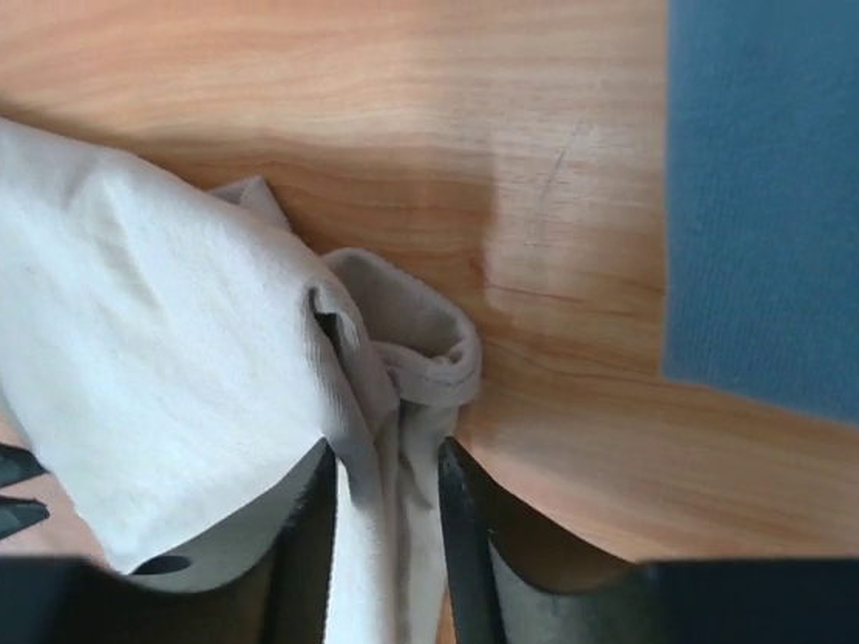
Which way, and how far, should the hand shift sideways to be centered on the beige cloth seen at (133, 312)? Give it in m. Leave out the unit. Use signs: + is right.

-0.079

